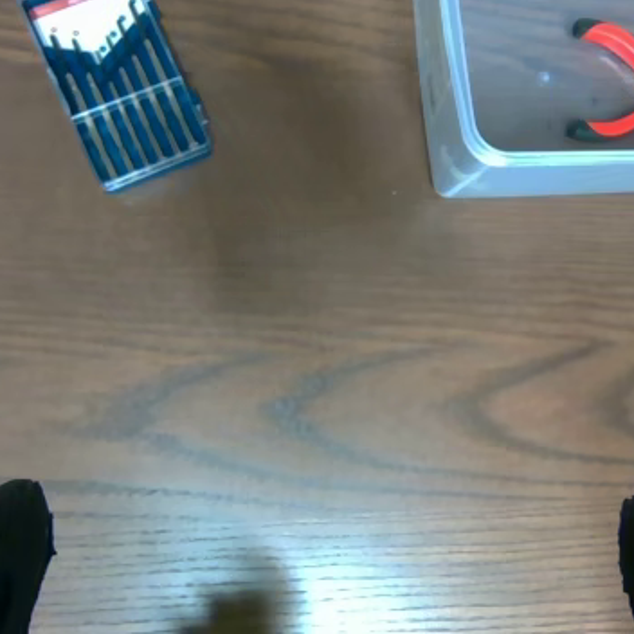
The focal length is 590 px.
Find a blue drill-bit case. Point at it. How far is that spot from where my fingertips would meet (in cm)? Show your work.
Where the fingertips would meet: pixel (331, 517), depth ≈ 9.5 cm
Blue drill-bit case: pixel (130, 101), depth ≈ 34.5 cm
Ahead = object depth - fingertip depth = 34.5 - 9.5 = 25.0 cm
Right of the fingertips ≈ -12.1 cm
Down from the fingertips ≈ -15.7 cm
Total distance = sqrt(ahead^2 + right^2 + down^2) = sqrt(25.0^2 + (-12.1)^2 + (-15.7)^2) = 31.9 cm
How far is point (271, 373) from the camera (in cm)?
34.7
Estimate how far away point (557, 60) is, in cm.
39.1
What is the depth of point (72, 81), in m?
0.35
